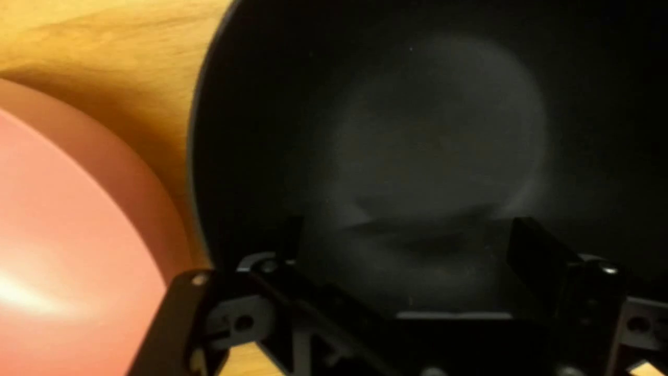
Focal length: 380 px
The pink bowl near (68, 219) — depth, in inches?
7.6 in
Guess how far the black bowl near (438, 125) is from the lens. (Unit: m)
0.167 m
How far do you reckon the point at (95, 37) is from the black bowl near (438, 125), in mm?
152 mm
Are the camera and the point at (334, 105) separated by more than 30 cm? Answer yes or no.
no
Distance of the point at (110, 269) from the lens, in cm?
20.3 cm
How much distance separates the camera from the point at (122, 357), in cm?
19.8 cm
